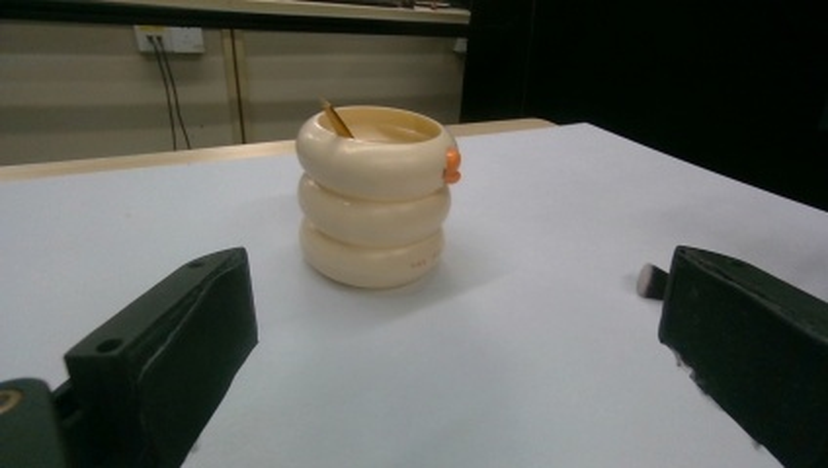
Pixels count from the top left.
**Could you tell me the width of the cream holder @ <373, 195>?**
9.3 cm.

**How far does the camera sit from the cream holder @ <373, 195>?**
24.2 cm.

